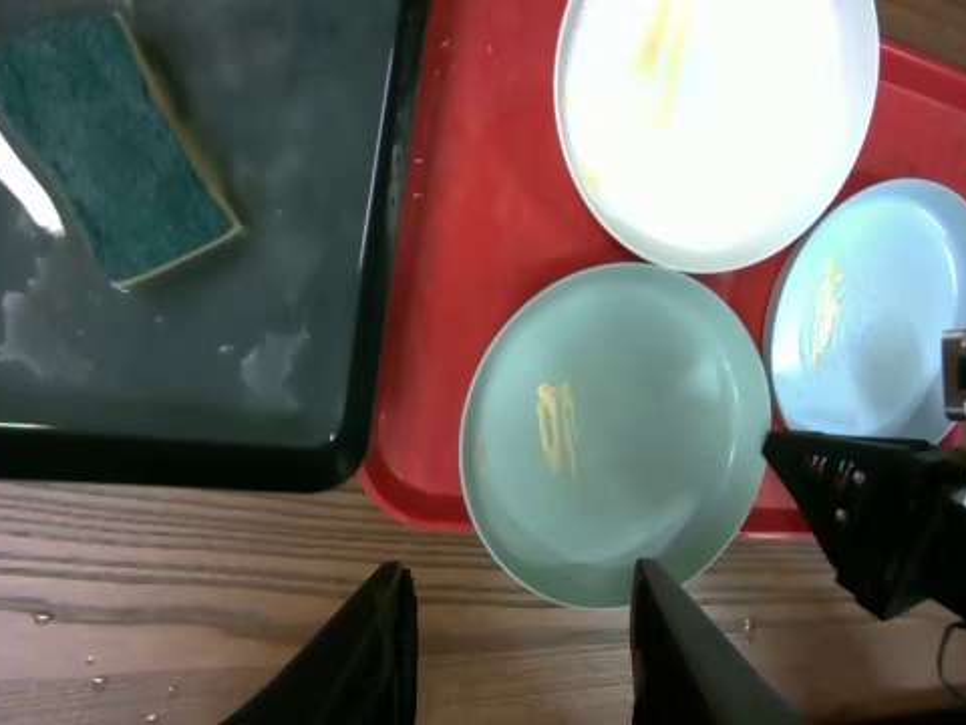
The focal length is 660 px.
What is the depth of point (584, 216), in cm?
34.4
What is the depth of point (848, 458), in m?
0.323
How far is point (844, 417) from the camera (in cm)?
42.7
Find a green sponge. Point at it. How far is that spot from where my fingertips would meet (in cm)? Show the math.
Where the fingertips would meet: pixel (517, 595), depth: about 9.5 cm
Green sponge: pixel (65, 83), depth: about 23.7 cm
Forward = object depth - fingertip depth = 23.7 - 9.5 = 14.2 cm
Right of the fingertips: about -16.7 cm
Down from the fingertips: about -13.7 cm
Distance = sqrt(forward^2 + right^2 + down^2) = sqrt(14.2^2 + (-16.7)^2 + (-13.7)^2) = 25.8 cm
